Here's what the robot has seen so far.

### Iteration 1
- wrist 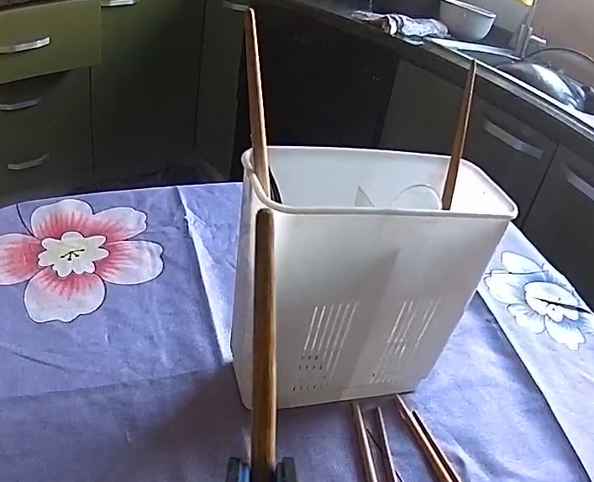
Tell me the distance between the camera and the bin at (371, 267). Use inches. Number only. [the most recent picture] 10
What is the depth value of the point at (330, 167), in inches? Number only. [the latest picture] 11

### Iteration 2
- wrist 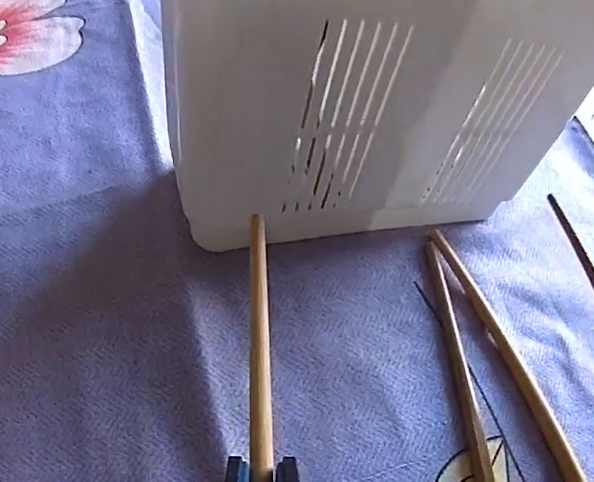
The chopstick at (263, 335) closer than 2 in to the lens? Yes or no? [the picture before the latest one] No
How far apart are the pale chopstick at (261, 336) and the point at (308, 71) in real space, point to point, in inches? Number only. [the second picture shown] 3

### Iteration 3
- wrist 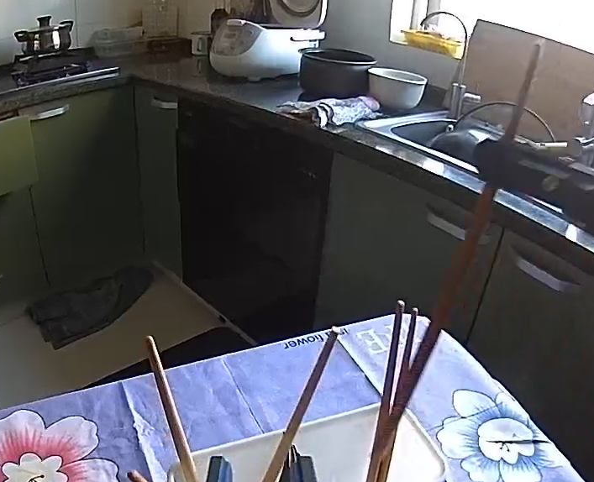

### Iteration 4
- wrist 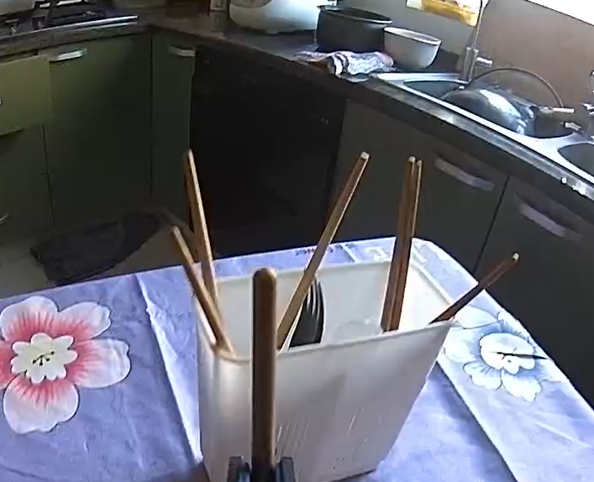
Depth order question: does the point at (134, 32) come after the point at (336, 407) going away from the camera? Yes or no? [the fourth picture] Yes
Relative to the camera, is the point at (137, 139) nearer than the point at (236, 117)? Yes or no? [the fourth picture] No
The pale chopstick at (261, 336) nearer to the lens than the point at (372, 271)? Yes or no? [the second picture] Yes
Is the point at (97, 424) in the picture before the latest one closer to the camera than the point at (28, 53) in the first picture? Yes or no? Yes
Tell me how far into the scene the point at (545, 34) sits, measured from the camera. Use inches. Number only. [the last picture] 48
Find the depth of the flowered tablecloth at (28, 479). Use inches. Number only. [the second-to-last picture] 15
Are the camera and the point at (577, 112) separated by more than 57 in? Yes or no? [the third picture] No
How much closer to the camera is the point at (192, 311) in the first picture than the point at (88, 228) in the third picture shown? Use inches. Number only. 52
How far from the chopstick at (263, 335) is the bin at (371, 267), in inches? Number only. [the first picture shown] 5
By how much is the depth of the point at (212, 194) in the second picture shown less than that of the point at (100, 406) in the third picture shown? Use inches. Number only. 12
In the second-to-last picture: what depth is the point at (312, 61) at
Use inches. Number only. 51
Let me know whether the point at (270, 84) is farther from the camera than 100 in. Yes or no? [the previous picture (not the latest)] No
